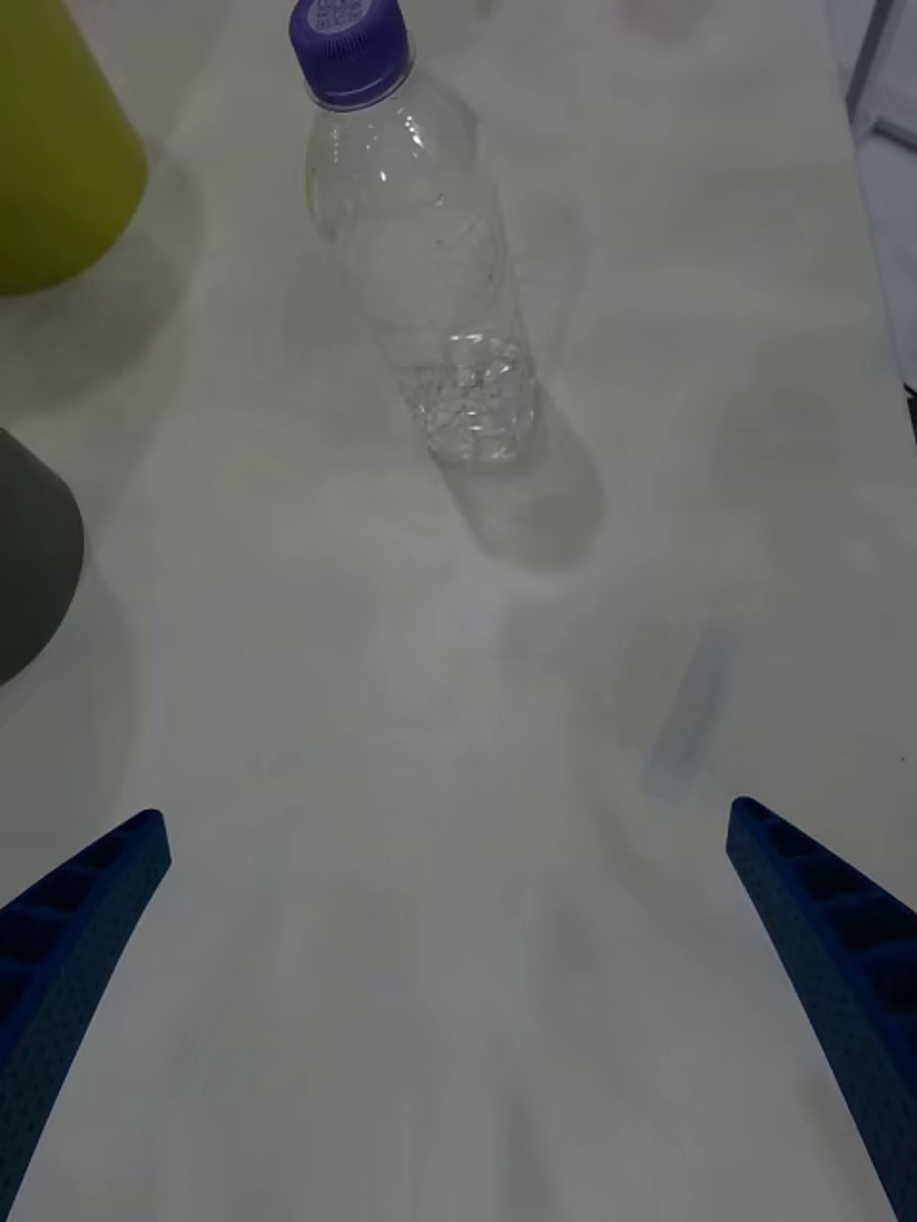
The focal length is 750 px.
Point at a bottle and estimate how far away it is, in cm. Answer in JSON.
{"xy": [426, 270], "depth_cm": 25.3}
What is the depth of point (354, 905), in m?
0.33
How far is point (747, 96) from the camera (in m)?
0.41
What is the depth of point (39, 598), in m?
0.39
